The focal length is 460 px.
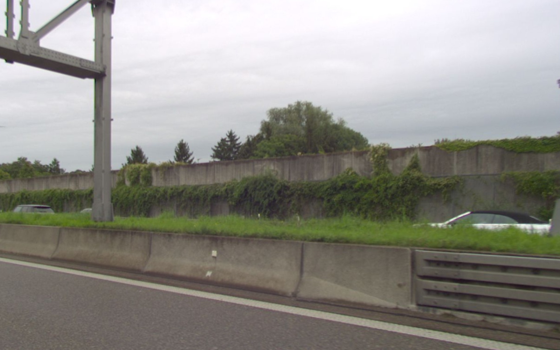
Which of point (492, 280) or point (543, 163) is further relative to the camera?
point (543, 163)

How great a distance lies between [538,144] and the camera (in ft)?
108

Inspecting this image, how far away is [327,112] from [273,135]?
1100 cm

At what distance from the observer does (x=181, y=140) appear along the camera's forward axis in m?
73.0

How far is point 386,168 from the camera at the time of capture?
122 ft

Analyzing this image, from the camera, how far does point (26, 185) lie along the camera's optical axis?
69.2 m

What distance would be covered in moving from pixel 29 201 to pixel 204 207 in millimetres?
36128

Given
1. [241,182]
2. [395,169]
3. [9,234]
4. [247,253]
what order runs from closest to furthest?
[247,253], [9,234], [395,169], [241,182]

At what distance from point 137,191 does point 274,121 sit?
2981 centimetres

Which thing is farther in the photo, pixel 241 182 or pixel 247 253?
pixel 241 182

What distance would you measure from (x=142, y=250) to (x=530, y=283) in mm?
7664

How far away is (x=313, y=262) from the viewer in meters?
6.92

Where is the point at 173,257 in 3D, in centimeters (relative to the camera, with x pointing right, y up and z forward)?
(-201, -151, 854)

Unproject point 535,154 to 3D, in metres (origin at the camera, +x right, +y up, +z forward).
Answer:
(16.51, 1.25, 33.16)

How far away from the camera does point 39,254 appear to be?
35.9 ft

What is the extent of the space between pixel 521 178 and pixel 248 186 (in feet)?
68.8

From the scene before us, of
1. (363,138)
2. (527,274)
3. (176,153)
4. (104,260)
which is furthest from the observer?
(176,153)

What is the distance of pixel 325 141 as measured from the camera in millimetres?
57979

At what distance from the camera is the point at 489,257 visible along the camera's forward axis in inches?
106

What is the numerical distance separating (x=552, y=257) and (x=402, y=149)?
3569 cm

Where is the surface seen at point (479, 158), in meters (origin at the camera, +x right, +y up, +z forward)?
(13.70, 1.05, 34.69)

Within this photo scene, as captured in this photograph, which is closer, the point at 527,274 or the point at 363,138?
the point at 527,274

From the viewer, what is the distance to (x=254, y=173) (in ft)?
145
